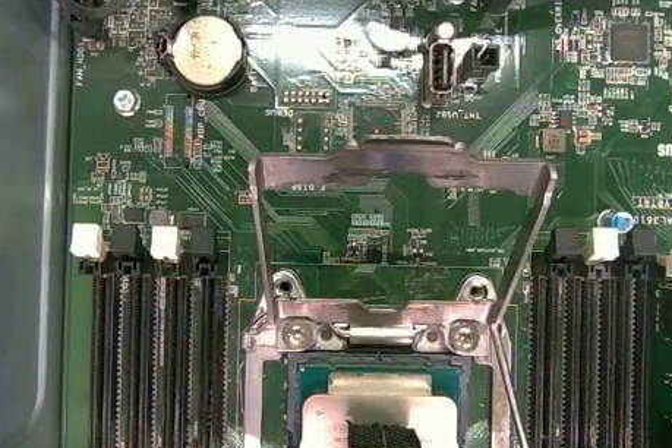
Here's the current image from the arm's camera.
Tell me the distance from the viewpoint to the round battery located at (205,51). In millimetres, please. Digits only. 163
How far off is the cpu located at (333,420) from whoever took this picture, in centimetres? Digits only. 15.8
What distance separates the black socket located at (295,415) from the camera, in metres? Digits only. 0.162
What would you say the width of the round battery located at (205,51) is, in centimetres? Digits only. 2.2
